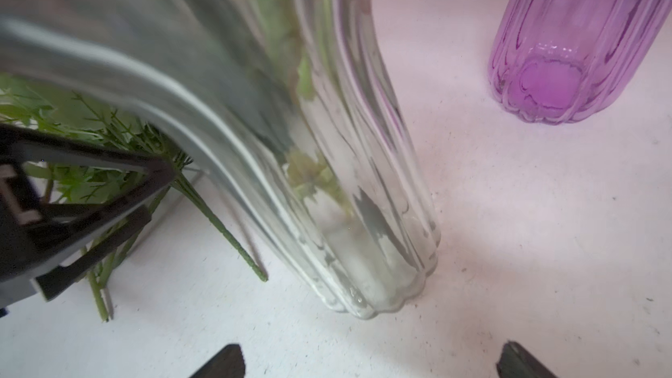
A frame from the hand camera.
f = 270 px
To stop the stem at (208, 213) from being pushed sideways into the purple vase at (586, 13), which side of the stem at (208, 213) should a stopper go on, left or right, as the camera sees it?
right
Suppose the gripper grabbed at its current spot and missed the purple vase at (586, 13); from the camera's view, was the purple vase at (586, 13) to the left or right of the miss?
right
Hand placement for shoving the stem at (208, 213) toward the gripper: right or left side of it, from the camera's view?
left
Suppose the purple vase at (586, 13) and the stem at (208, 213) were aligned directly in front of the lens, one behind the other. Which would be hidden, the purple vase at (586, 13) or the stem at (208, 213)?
the stem
